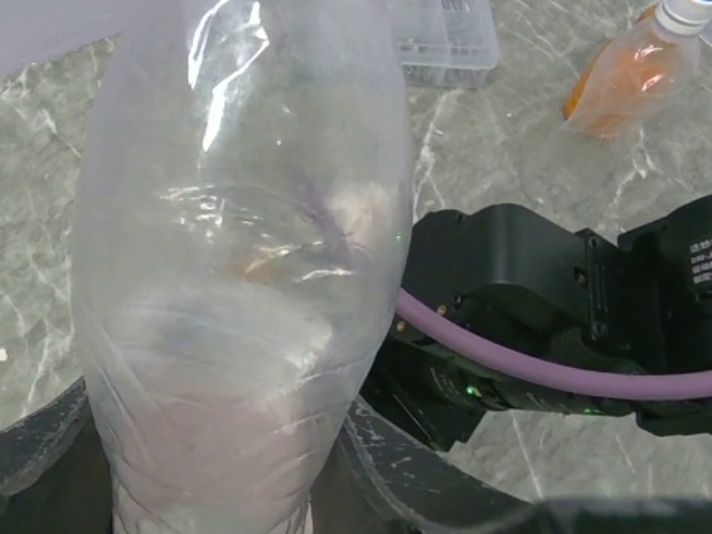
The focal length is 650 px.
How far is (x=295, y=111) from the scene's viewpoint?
108 mm

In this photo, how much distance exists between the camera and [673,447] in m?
0.53

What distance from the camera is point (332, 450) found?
10.5 centimetres

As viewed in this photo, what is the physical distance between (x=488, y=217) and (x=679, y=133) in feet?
1.75

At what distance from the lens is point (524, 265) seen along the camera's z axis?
24.0cm

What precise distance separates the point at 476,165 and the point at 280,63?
1.769 ft

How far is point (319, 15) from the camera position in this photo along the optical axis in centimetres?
11.0

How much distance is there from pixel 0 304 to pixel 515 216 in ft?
1.33

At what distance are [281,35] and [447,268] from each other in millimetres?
158

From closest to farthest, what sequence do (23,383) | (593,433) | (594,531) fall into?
(594,531), (23,383), (593,433)

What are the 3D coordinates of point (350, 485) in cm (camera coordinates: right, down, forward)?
(-0.1, 3.0, 8.8)

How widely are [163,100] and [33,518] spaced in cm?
6.7

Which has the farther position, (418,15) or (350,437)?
(418,15)

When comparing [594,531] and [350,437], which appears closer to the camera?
[594,531]

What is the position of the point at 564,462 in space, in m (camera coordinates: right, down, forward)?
(0.152, 0.146, 0.504)

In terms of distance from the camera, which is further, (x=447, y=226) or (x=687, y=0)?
(x=687, y=0)

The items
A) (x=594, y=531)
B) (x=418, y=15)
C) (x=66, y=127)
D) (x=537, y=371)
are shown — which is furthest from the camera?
(x=418, y=15)

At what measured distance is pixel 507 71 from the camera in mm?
698

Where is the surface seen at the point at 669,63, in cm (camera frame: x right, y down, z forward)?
(21.9, -14.4, 50.6)

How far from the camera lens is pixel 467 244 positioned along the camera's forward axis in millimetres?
250

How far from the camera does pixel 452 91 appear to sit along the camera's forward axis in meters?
0.67

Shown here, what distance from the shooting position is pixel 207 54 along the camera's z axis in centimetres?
10.5

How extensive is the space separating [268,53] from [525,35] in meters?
0.68
